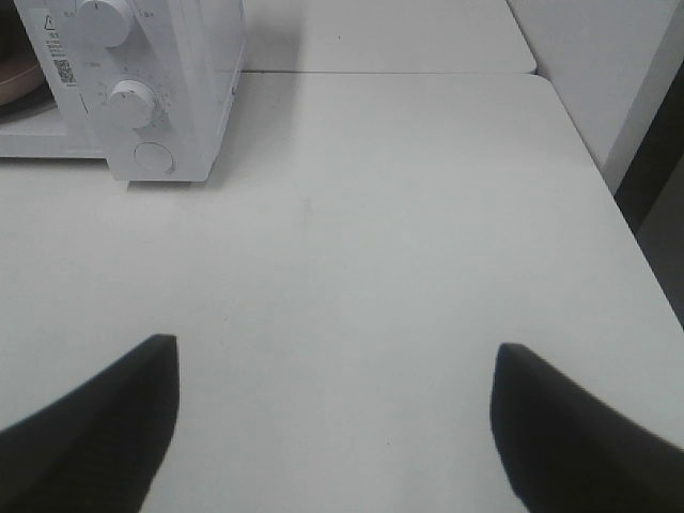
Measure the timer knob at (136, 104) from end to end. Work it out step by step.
Real size ≈ 3.8 cm
Edges: (107, 104), (155, 104)
Apparent size = 155 − 107 = 48 px
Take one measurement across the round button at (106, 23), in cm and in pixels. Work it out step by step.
Real size ≈ 3.9 cm
Edges: (78, 23), (133, 23)
Apparent size = 133 − 78 = 55 px
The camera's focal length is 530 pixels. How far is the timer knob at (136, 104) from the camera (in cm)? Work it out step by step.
Distance = focal length × real size ÷ apparent size = 530 × 3.8 ÷ 48 = 42.0 cm
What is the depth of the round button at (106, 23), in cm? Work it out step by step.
Distance = focal length × real size ÷ apparent size = 530 × 3.9 ÷ 55 = 37.6 cm
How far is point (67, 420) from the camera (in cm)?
7.9
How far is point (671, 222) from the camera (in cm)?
112.4
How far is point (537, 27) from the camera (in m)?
0.74
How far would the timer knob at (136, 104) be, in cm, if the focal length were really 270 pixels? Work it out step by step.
Distance = focal length × real size ÷ apparent size = 270 × 3.8 ÷ 48 = 21.4 cm
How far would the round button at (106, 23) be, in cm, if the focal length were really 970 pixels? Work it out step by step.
Distance = focal length × real size ÷ apparent size = 970 × 3.9 ÷ 55 = 68.8 cm
